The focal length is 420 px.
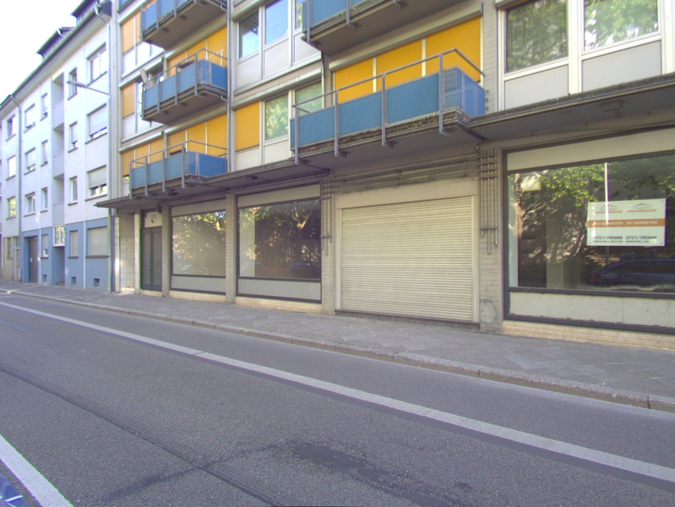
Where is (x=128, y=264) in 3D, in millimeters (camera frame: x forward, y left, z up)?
(18177, 9303, -455)

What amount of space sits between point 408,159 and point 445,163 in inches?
31.8

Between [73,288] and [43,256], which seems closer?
[73,288]

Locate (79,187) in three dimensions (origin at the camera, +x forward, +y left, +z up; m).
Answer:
(20.84, 13.24, 3.27)

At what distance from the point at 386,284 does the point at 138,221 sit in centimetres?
1189

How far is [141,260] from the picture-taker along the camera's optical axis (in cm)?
1672

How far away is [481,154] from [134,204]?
43.9 feet

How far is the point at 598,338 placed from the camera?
23.2 ft

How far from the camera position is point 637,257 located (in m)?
18.3

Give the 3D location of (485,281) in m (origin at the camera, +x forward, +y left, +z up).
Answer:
(8.16, -2.79, -0.52)

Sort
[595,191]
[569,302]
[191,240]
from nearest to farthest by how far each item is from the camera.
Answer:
[569,302], [595,191], [191,240]

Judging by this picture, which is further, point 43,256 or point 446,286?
point 43,256

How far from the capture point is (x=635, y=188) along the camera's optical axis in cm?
1239

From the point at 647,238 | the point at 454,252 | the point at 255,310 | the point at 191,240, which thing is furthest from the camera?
the point at 191,240

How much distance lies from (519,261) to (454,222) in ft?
4.69

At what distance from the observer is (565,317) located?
7409 mm

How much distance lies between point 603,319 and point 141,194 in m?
13.2

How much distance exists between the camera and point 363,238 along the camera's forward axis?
9.99 metres

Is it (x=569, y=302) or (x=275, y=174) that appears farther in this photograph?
(x=275, y=174)

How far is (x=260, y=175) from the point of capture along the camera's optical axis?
10993 mm

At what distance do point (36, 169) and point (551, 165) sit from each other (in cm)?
2922

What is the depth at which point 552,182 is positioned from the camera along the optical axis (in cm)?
909

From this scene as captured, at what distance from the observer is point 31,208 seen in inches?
1085
